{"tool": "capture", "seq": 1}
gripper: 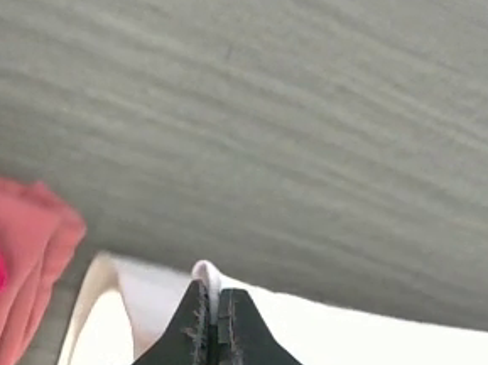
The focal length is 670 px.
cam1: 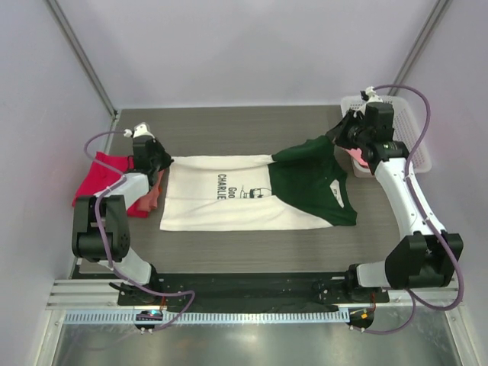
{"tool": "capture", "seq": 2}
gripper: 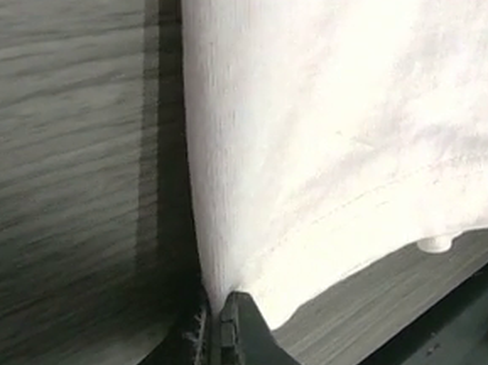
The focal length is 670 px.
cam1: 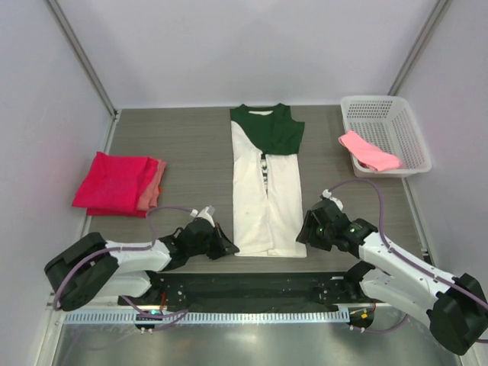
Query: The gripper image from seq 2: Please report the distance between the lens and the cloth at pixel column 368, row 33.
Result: Roughly 15.4 cm.
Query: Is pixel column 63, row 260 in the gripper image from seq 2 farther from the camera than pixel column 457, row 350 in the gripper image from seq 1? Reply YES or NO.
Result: NO.
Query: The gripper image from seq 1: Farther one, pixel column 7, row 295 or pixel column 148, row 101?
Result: Pixel column 148, row 101.
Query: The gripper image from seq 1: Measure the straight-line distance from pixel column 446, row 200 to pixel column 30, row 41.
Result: Roughly 17.8 cm.
